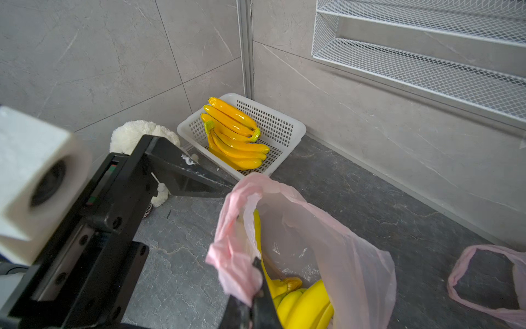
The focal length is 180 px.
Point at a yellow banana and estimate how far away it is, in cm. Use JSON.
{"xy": [222, 105], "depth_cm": 61.5}
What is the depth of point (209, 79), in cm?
67.9
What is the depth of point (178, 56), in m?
0.568
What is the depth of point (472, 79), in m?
0.319
